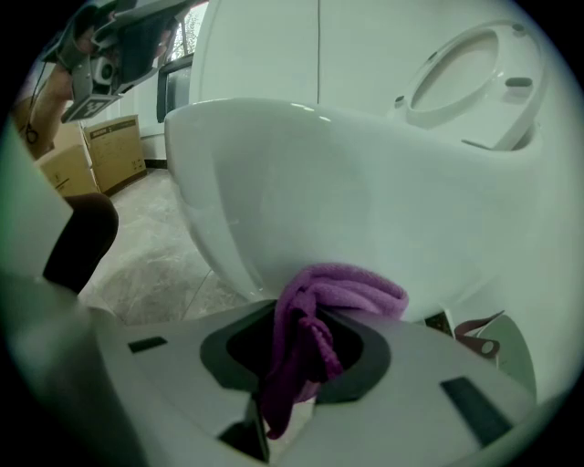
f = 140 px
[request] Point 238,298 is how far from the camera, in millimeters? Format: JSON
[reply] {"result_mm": 347}
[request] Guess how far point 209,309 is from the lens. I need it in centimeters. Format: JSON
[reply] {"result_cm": 30.5}
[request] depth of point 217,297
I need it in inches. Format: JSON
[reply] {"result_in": 13.2}
